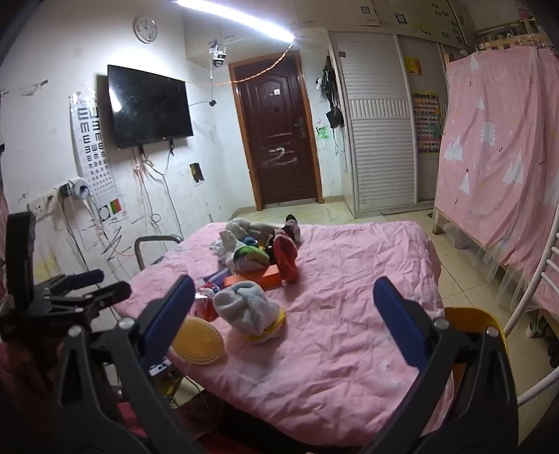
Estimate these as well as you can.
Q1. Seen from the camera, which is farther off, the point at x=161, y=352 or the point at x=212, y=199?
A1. It would be the point at x=212, y=199.

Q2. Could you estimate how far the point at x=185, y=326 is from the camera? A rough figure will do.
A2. It's roughly 0.2 m from the lens.

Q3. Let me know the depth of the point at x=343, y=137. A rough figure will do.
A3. The camera is 2.1 m from the point at x=343, y=137.

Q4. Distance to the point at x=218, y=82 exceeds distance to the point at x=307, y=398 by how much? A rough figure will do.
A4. I'd say 2.1 m.

